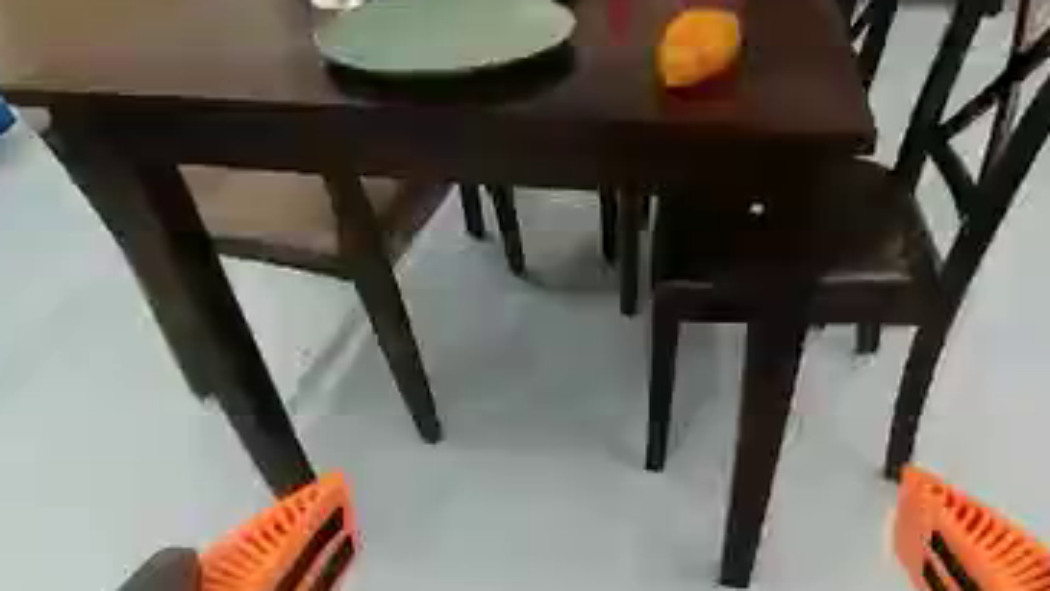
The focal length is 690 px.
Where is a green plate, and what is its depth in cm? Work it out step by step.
Pixel: (419, 33)
Endpoints: (315, 34), (569, 34)
Size in the image = 569 - 315 = 254 px
True size ≈ 23.9 cm
Depth = focal length × true size / size in the image = 690 × 23.9 / 254 = 64.9 cm
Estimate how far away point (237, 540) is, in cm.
14.7
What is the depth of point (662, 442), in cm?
112.6
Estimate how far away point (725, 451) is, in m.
1.199
